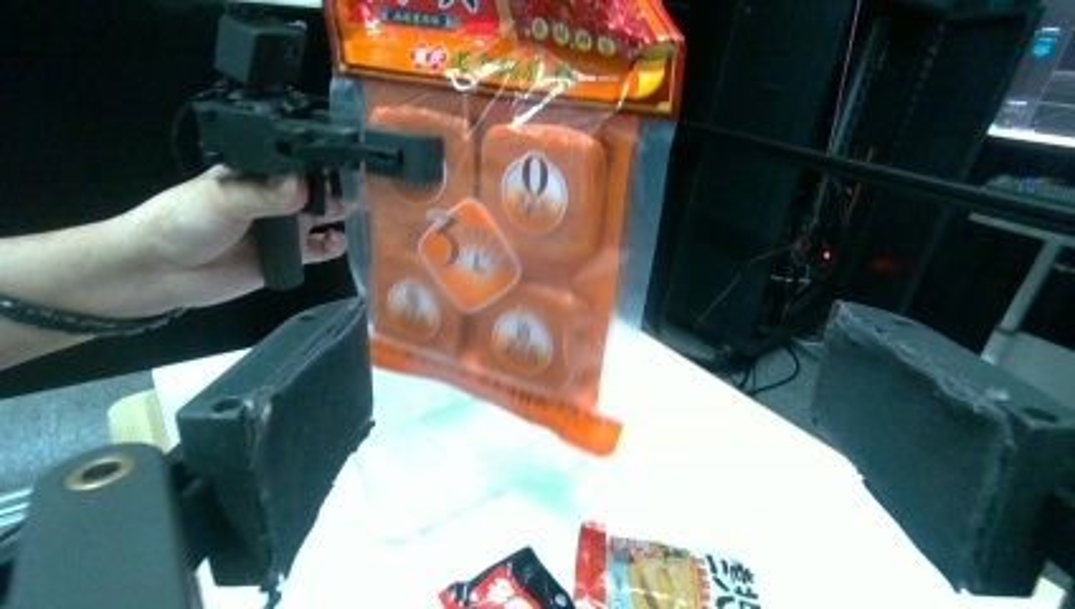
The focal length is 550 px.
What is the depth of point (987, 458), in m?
0.063
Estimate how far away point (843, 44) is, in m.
1.378
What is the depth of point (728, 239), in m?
1.626
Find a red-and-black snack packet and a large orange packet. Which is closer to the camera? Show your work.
Red-and-black snack packet: at (515, 584), depth ≈ 36.2 cm
Large orange packet: at (503, 255), depth ≈ 27.9 cm
Depths: 27.9 < 36.2
Answer: large orange packet
